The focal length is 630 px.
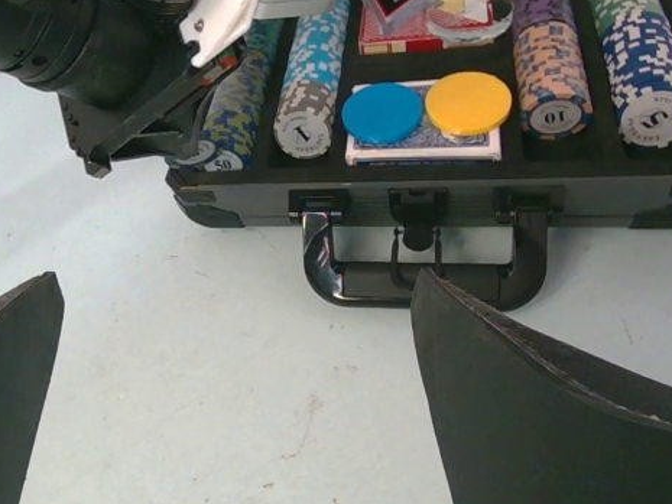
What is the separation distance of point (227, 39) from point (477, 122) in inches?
7.11

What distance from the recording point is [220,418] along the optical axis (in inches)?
14.37

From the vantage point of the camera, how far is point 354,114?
400 millimetres

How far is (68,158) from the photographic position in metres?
0.515

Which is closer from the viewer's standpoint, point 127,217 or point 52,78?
point 52,78

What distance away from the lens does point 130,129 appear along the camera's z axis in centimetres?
28.5

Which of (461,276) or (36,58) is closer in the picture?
(36,58)

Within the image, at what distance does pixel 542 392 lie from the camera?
0.302 feet

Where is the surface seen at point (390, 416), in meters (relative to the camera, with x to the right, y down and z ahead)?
(0.028, 0.090, 0.354)

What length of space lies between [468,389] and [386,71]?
13.90 inches

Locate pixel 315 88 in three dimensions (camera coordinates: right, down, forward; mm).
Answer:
(-15, -110, 416)

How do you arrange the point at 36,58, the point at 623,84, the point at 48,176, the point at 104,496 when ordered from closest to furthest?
the point at 36,58
the point at 104,496
the point at 623,84
the point at 48,176

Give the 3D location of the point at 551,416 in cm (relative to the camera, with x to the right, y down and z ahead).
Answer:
(2.8, 2.2, 9.0)

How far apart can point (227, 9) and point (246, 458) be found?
237mm

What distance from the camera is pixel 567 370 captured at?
9.6cm

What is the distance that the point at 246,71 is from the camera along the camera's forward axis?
438 millimetres

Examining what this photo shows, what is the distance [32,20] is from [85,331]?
242mm

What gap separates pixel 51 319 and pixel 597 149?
33.6cm

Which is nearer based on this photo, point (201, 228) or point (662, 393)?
point (662, 393)

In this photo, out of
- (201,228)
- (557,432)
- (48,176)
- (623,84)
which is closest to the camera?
(557,432)

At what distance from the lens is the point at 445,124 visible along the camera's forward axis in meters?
0.386

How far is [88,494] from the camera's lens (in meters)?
0.347

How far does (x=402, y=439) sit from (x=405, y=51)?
0.861ft
